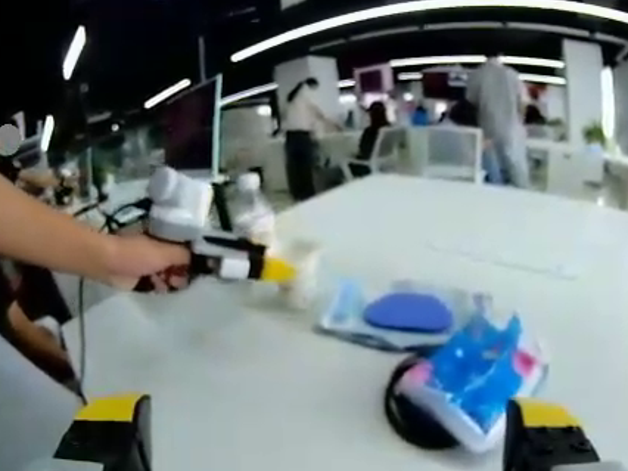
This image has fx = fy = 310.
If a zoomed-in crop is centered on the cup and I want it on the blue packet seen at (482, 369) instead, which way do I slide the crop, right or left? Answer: right
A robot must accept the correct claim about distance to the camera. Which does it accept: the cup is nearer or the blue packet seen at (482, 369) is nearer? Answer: the blue packet is nearer
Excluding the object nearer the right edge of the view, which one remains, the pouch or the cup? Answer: the cup
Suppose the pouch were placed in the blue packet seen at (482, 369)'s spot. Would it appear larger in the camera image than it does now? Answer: yes
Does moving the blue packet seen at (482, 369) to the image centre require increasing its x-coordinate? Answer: no
